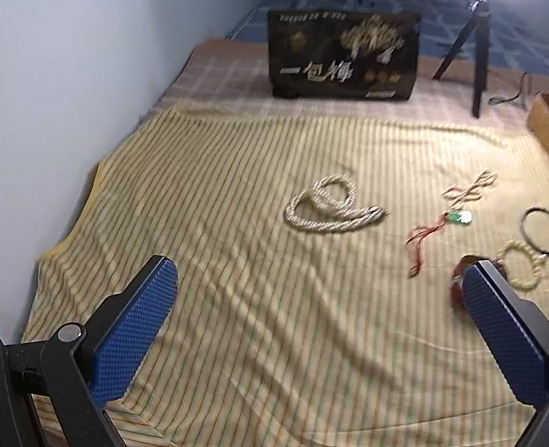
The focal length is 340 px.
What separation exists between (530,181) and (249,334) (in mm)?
409

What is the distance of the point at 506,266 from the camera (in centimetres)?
31.0

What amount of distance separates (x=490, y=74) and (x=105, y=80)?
72.3cm

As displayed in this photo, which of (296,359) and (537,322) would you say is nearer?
(537,322)

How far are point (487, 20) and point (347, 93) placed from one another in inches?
10.68

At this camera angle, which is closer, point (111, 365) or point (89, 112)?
point (111, 365)

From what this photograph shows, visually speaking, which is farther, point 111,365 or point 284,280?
point 284,280

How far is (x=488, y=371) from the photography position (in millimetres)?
249

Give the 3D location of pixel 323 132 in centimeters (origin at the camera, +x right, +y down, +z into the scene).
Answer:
(6.8, -12.6, 46.3)

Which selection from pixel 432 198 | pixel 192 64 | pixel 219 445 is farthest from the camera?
pixel 192 64

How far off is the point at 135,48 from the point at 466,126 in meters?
0.535

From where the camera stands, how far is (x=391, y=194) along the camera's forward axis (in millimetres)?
388

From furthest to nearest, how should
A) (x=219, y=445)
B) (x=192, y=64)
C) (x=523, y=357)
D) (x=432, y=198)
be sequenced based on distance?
(x=192, y=64)
(x=432, y=198)
(x=219, y=445)
(x=523, y=357)

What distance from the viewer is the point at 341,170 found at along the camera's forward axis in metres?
0.417

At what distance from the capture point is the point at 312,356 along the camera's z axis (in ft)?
0.935

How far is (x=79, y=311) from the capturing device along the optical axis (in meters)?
0.308

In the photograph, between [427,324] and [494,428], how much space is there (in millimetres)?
124

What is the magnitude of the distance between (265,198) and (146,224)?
14.2 centimetres

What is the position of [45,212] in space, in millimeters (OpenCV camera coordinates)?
(-276, 0, 348)

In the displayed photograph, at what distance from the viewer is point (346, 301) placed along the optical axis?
313mm

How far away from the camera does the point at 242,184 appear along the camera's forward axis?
40.7 cm

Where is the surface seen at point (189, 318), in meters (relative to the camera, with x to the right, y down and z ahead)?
(-0.081, 0.091, 0.311)

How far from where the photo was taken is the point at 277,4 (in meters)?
0.935
